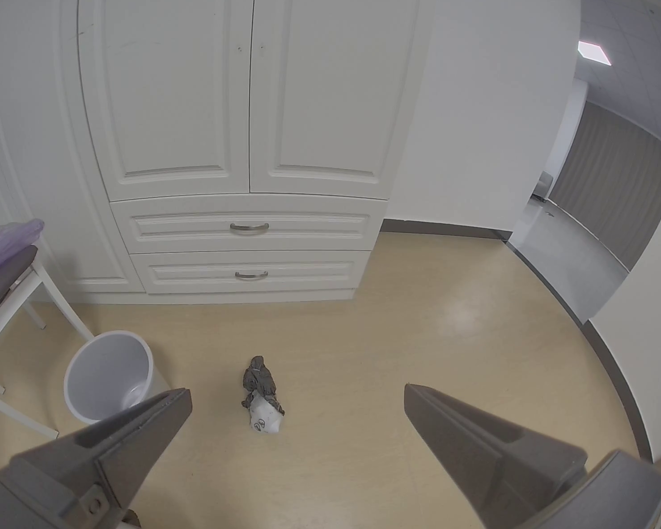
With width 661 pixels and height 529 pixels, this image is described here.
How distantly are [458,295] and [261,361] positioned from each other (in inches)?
40.14

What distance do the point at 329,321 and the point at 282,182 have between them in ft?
1.73

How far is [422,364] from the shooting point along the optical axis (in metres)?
0.78

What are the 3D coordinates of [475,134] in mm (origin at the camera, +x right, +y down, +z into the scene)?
(853, -737, 1152)

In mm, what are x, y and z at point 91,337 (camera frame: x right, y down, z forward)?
(-750, 229, 471)

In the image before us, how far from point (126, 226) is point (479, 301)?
1.54m

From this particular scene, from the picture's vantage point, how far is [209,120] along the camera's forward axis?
1.380 ft

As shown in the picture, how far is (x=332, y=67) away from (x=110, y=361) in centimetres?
88.0

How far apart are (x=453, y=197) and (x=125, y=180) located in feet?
5.40

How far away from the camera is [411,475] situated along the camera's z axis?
48.2cm

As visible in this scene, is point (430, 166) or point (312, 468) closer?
point (312, 468)

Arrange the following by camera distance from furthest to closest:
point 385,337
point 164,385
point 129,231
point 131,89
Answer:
point 385,337, point 129,231, point 164,385, point 131,89

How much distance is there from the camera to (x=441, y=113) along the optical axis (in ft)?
3.41

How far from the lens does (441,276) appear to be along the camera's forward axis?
123.5 cm

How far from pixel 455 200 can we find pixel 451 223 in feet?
0.69

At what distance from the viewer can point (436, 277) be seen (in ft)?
3.99

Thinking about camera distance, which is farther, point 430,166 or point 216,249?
point 430,166

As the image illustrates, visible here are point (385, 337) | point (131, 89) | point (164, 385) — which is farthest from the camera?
point (385, 337)

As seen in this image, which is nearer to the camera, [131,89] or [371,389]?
[131,89]

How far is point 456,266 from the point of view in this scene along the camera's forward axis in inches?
53.40

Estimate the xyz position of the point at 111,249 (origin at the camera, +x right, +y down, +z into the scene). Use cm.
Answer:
(-67.5, -5.5, 52.5)

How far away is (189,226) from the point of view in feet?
1.86

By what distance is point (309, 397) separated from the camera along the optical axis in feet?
2.02
